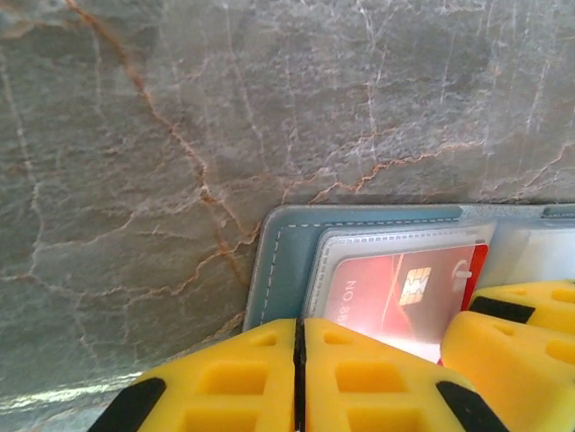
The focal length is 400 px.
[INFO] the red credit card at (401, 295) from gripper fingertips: 2.9 cm
